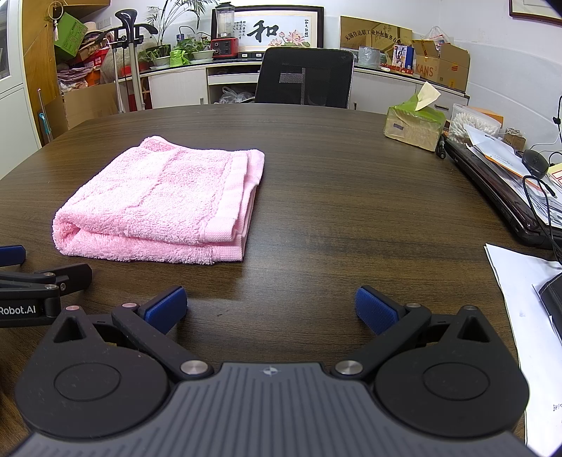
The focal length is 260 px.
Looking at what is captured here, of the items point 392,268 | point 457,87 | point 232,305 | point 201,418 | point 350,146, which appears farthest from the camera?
point 457,87

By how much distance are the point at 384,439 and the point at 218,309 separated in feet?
0.409

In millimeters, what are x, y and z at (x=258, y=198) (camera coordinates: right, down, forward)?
(-14, -29, 236)

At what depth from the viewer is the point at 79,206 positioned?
0.165 m

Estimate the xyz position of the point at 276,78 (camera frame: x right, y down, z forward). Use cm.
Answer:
(1.5, -67.8, 103.2)

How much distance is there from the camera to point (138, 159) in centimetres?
24.7

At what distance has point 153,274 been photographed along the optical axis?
165 mm

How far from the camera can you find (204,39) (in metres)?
1.503

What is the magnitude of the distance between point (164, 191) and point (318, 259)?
135mm

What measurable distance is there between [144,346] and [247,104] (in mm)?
568

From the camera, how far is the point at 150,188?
7.92 inches

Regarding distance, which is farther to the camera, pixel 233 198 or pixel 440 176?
pixel 440 176

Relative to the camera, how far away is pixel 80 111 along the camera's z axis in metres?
1.165

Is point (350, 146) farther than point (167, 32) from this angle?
No

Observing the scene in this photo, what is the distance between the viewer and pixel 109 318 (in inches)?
3.10

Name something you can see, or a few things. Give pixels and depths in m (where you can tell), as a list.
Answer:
- towel (165, 200): 0.192 m
- mouse (536, 163)
- green tissue box (415, 123): 0.351 m
- laptop (492, 190): 0.229 m

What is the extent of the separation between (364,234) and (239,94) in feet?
5.093

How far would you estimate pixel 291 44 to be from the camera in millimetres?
1577
